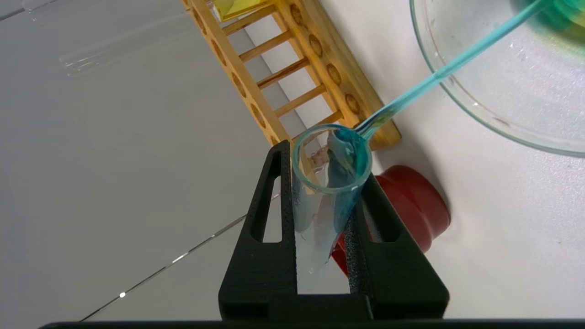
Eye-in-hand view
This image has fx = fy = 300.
**Question:** From the camera's point of view, is the spot at (196, 213) or the spot at (484, 106) farther away?
**Answer:** the spot at (196, 213)

**Question:** In terms of distance from the camera, by what margin does the spot at (276, 122) exceed the spot at (525, 158)? [millimetres] Roughly is fine.
**Answer:** about 69mm

**Question:** What distance separates the spot at (500, 288) from the camera? [millimetres] Roughly is fine.
**Answer:** about 233mm

**Question:** camera to the spot at (413, 231) distance pls
[millimetres] Roughly is fine.
**Answer:** about 225mm

**Question:** Is the spot at (407, 92) less than 100mm out from the lens?
**Answer:** no

**Question:** Next, the distance between the spot at (525, 158) and the spot at (407, 92). [millimetres] Roughly is fine.
**Answer:** about 73mm

**Question:** What's the straight distance from the spot at (484, 106) over to the spot at (413, 231)? [millimetres] Roughly is fine.
**Answer:** about 134mm

